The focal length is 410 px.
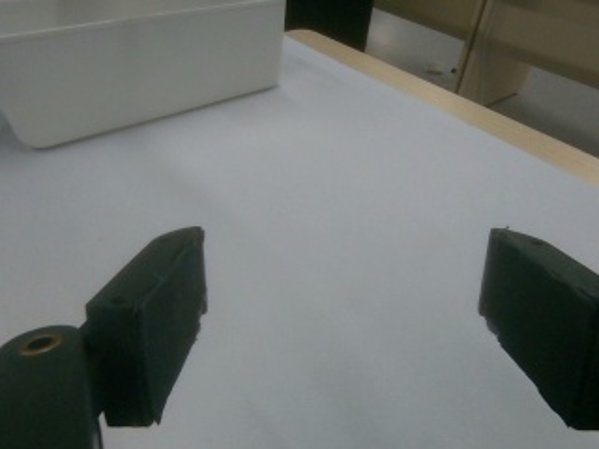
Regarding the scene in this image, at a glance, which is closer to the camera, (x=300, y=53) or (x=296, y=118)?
(x=296, y=118)

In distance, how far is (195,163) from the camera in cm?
34.3

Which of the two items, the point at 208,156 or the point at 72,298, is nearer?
the point at 72,298

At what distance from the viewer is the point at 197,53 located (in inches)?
14.63

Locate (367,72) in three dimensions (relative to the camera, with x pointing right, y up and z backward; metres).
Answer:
(0.095, 0.213, -0.565)

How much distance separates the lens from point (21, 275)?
249 mm

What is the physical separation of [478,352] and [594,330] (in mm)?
171

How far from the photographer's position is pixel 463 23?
64.47 inches

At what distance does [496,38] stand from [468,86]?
243 millimetres

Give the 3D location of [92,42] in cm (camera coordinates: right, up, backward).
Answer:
(-16.1, 14.3, -31.8)

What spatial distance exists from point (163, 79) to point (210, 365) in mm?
267

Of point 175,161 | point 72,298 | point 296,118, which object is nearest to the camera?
point 72,298

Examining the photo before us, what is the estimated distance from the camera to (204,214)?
0.296 m

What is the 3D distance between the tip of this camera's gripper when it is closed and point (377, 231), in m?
0.185

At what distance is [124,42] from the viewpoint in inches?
13.05

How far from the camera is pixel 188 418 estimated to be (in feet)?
0.630

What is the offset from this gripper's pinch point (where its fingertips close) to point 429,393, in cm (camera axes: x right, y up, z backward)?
(5.5, -7.9, -9.2)

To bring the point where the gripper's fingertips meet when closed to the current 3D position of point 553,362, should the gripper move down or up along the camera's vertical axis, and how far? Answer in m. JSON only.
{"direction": "down", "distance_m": 0.020}

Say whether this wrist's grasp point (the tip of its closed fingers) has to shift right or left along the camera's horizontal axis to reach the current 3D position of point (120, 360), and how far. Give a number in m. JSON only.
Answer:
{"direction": "left", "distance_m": 0.039}

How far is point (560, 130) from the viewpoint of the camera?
183.1 cm

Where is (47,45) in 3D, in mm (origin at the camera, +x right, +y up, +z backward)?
(-187, 133, -303)

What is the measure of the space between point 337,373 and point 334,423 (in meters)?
0.026

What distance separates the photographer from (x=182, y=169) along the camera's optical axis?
0.336 m

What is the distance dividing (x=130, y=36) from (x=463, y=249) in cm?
30.8

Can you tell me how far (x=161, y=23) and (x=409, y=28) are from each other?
2.776 meters

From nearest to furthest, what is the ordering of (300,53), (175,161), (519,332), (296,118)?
(519,332), (175,161), (296,118), (300,53)

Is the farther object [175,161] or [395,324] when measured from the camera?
[175,161]
